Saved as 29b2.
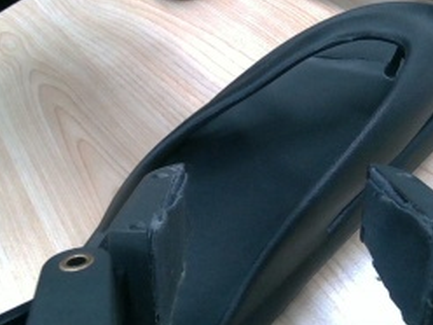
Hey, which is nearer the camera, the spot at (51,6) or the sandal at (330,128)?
The sandal at (330,128)
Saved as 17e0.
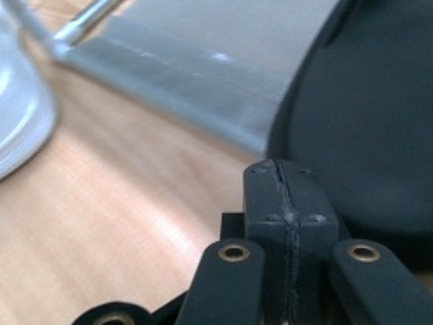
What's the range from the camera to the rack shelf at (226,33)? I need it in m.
~0.215 m
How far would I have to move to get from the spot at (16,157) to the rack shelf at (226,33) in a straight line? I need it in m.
~0.130 m
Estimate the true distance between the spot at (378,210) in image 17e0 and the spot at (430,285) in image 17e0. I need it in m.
~0.041 m
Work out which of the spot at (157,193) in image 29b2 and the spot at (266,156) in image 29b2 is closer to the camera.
The spot at (157,193) in image 29b2
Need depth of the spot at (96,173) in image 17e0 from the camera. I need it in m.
~0.194 m
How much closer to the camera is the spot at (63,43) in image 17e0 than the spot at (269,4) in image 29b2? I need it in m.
0.048 m
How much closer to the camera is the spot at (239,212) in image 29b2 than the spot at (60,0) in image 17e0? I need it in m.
0.117 m
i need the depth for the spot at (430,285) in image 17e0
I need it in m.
~0.119 m
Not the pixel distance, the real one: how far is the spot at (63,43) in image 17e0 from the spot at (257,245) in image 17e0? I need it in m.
~0.226 m
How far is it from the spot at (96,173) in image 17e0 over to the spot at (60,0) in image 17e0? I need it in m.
~0.179 m
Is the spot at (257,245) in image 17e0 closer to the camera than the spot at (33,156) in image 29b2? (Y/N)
Y
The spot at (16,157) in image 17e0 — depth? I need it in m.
~0.204 m
